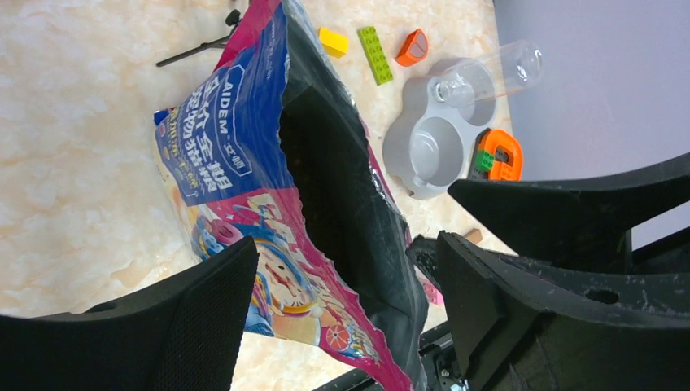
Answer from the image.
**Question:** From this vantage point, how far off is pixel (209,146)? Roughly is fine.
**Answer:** about 24 centimetres

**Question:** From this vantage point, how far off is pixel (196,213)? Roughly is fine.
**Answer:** about 30 centimetres

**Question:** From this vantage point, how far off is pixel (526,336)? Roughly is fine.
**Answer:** about 8 centimetres

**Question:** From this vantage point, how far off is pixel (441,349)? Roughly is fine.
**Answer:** about 67 centimetres

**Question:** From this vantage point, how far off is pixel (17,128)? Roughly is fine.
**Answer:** about 37 centimetres

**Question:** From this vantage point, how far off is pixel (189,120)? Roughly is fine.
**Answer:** about 26 centimetres

